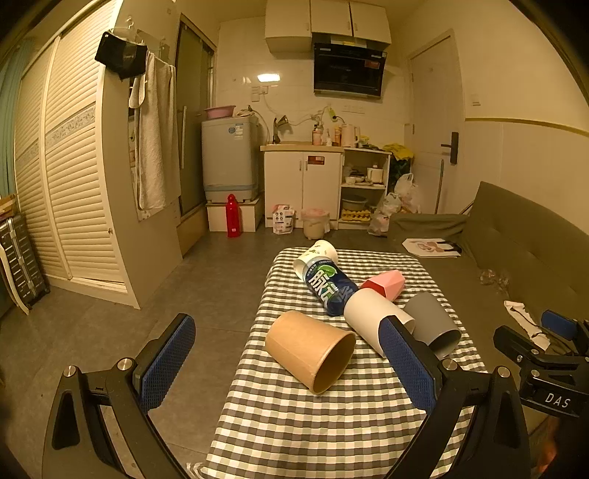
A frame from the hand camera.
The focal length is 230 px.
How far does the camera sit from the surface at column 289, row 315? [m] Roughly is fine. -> 0.28 m or so.
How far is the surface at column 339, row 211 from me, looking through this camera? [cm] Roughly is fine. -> The depth is 214 cm.
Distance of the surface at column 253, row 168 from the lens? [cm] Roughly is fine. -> Roughly 189 cm.
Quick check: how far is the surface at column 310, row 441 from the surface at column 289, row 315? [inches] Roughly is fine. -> ~6 in
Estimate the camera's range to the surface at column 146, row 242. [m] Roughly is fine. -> Close to 1.14 m.
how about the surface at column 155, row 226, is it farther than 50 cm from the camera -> Yes
